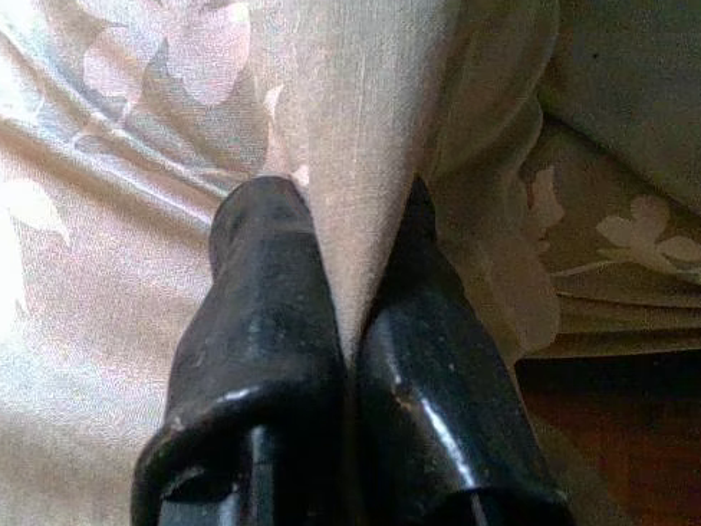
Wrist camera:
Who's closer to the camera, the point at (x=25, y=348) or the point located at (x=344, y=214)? the point located at (x=344, y=214)
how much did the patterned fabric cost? can't tell from the photo
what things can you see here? black gripper fingers, floral fabric, some reddish-brown floor
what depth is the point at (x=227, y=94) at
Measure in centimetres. 9.4 centimetres
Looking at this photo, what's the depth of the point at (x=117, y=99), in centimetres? 10.1 centimetres
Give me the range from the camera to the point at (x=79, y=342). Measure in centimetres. 10.2 centimetres
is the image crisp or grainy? grainy, and a bit soft
